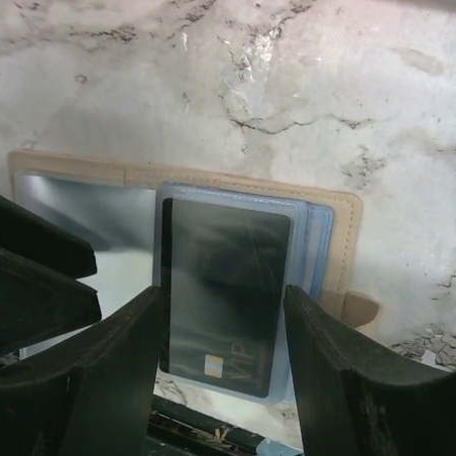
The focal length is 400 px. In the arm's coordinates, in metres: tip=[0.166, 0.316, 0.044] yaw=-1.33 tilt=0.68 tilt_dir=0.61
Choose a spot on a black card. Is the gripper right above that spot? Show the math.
Black card: at (223, 252)
Where the gripper would land: (236, 280)
Error right in the image ~ -0.005 m
Error up in the image ~ 0.013 m
Image right, in the arm's axes = (cos(yaw), sin(yaw)) = (cos(-1.33), sin(-1.33)) = (0.238, -0.971)
Image up, in the arm's axes = (-sin(yaw), cos(yaw)) = (0.971, 0.238)
Move = error right * image right + error up * image up = -0.005 * (0.238, -0.971) + 0.013 * (0.971, 0.238) = (0.011, 0.008) m
Goal = tip + move = (0.166, 0.316) + (0.011, 0.008) = (0.177, 0.324) m
Length of the move = sqrt(0.011**2 + 0.008**2) = 0.014 m
Lined up (within 0.02 m)? 0.014 < 0.02, so yes
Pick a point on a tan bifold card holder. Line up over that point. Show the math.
Tan bifold card holder: at (351, 307)
Where the gripper would land: (236, 280)
Error right in the image ~ 0.048 m
Error up in the image ~ -0.012 m
Image right, in the arm's axes = (cos(yaw), sin(yaw)) = (cos(-1.33), sin(-1.33)) = (0.238, -0.971)
Image up, in the arm's axes = (-sin(yaw), cos(yaw)) = (0.971, 0.238)
Move = error right * image right + error up * image up = 0.048 * (0.238, -0.971) + (-0.012) * (0.971, 0.238) = (0.000, -0.049) m
Goal = tip + move = (0.166, 0.316) + (0.000, -0.049) = (0.166, 0.267) m
Length of the move = sqrt(0.000**2 + (-0.049)**2) = 0.049 m
Lined up already (within 0.02 m)? 0.049 >= 0.02, so no
